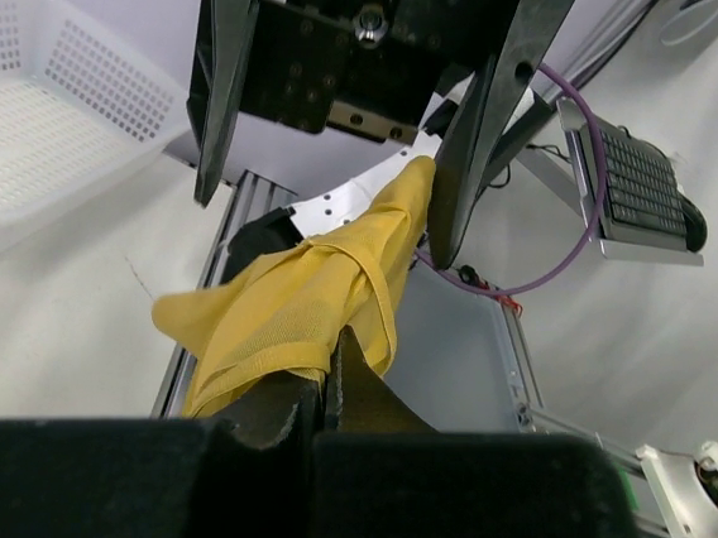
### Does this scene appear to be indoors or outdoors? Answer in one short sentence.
The scene appears to be indoors.

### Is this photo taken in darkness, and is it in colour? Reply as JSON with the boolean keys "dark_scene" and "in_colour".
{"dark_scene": false, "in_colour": true}

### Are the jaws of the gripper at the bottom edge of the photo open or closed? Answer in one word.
Closed

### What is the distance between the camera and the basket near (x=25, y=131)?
Roughly 57.8 cm.

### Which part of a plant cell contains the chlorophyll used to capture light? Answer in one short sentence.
Chlorophyll is contained in the chloroplasts.

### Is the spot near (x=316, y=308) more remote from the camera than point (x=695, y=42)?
Nope.

